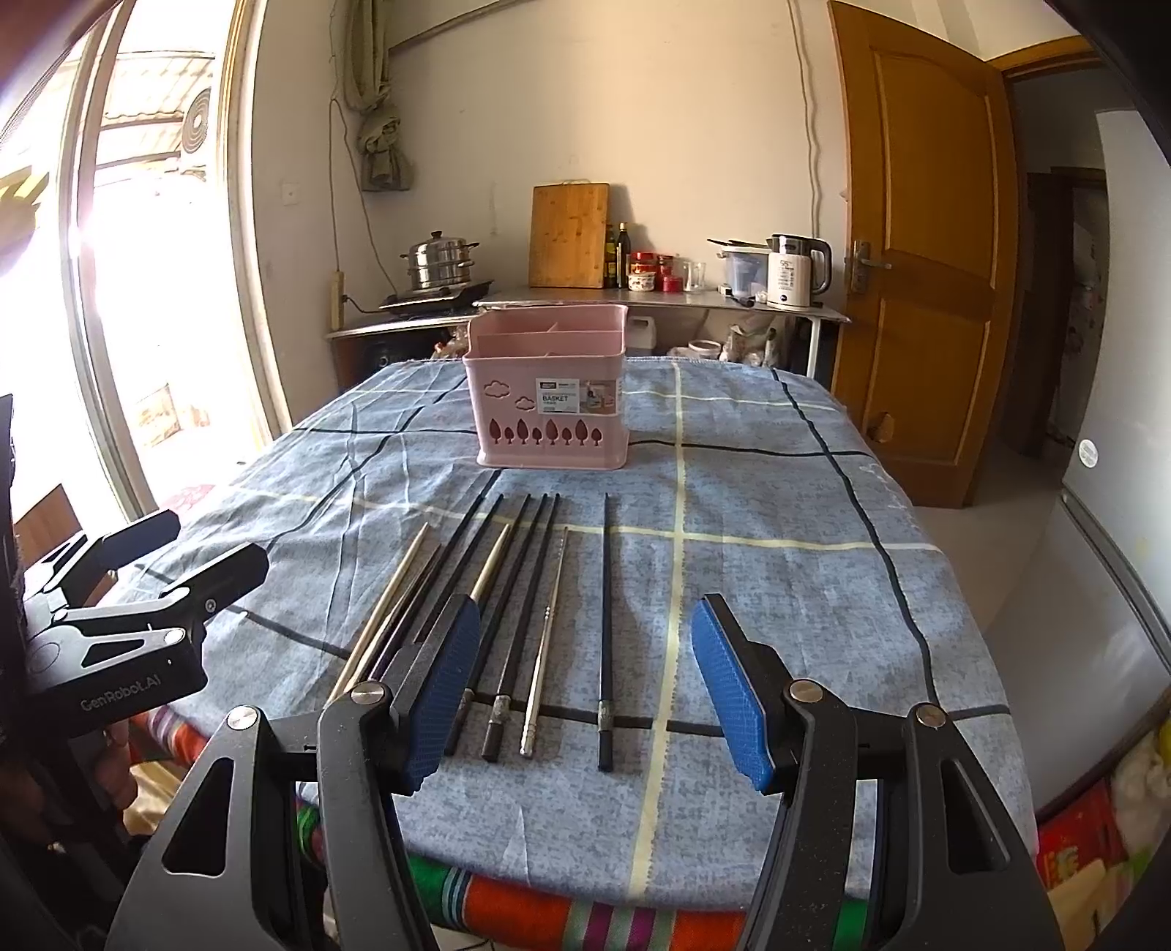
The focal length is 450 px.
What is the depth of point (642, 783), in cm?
17.2
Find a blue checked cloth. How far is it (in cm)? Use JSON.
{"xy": [750, 490], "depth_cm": 36.6}
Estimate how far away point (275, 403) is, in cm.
135.5
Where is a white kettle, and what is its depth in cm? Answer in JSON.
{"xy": [790, 252], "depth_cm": 110.6}
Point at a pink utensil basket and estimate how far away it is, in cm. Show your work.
Pixel: (542, 368)
Opposite edges: (470, 388), (621, 386)
Apparent span = √((621 - 470)² + (388 - 386)²) = 151 px
Real span ≈ 13.9 cm
Distance = focal length · real span / apparent span = 450 · 13.9 / 151 = 41.4 cm
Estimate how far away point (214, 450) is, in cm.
226.4
